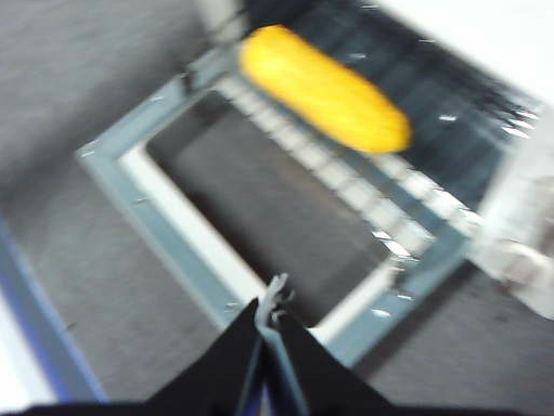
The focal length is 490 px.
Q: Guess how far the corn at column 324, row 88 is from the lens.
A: 32.9 cm
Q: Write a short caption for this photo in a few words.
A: Blurry gripper view of a tabletop
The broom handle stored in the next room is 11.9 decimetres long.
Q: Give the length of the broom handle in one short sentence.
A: The broom handle is 11.9 decimetres long.
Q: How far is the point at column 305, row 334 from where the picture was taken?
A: 10.6 cm
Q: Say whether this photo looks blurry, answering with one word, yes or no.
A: Yes
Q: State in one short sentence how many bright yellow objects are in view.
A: There is one bright yellow object in view.
